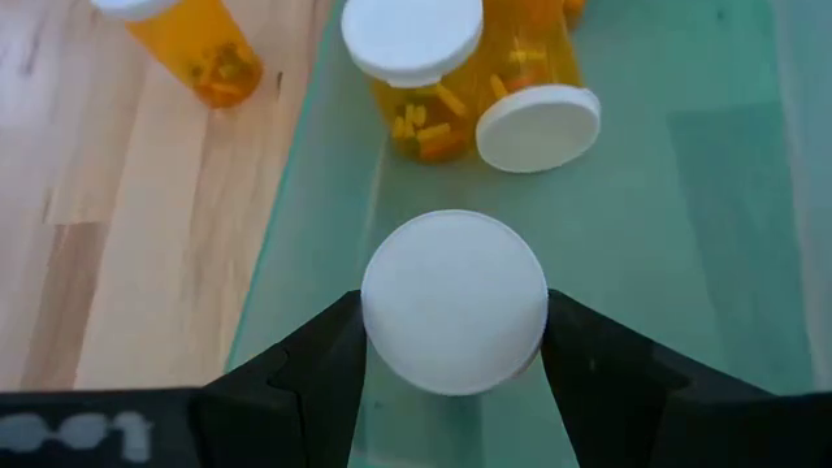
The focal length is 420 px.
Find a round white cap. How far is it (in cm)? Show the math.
Pixel: (538, 129)
Edges: (477, 138), (599, 118)
Span in pixels = sqrt((599 - 477)**2 + (138 - 118)**2) = 124 px
True span ~ 4.3 cm
Depth = focal length * true span / span in pixels = 420 * 4.3 / 124 = 14.6 cm
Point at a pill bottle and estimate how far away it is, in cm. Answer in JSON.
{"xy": [186, 30], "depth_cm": 17.3}
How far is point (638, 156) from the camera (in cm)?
17.9
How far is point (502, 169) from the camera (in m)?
0.186
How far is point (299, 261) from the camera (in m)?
0.185
